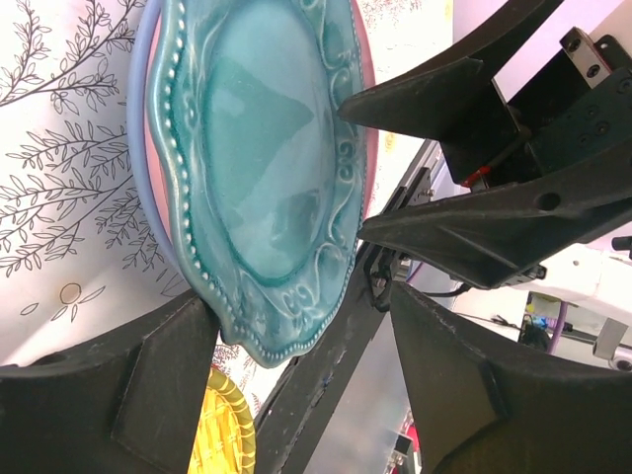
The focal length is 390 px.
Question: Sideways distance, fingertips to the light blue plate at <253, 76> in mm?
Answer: left 23

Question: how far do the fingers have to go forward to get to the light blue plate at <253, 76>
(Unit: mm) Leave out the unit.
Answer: 78

